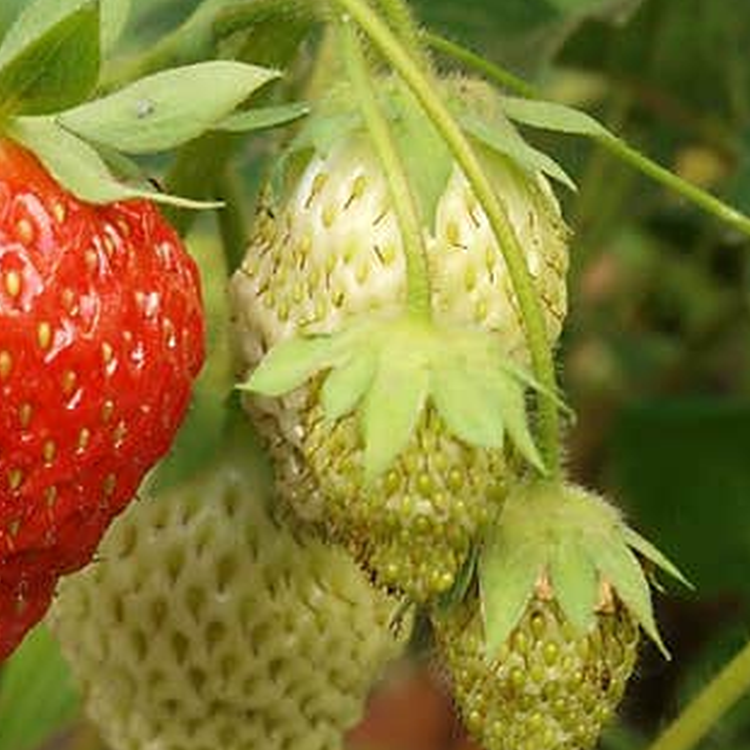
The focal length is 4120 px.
(1) Along the viewing direction, how far away is the unripe white strawberry at (x=366, y=272), in centimeters? Spell it out.
Solution: Twenty-four centimetres
(2) What's the camera depth reading for point (x=177, y=560), in centimeters? Spell it out.
Solution: Twenty-seven centimetres
(3) Taking depth into account, what's the distance between the unripe white strawberry at (x=366, y=272) and point (x=177, y=560), in centimeters? Spell it out.
Solution: Three centimetres
(4) Let me know the depth of point (x=325, y=303). (in centimeters) Spell it out.
Solution: Twenty-four centimetres
(5) Find the distance between point (x=417, y=562) and the camera. (in centimeters) Spell it out.
Solution: Twenty-four centimetres
(6) Measure the straight-line distance from point (x=417, y=562) to point (x=56, y=56). (in centimeters) Spell it out.
Solution: Four centimetres
